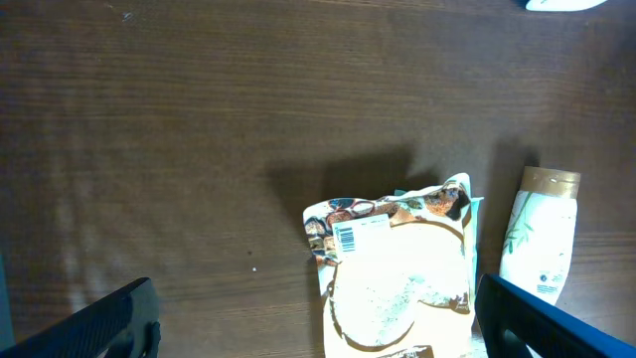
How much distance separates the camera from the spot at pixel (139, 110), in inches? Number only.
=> 11
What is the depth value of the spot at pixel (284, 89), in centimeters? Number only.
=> 30
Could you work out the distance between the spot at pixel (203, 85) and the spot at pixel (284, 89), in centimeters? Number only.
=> 7
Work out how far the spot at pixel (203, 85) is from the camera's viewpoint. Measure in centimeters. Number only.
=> 28
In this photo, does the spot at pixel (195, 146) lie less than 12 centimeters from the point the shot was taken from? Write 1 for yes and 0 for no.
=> 0
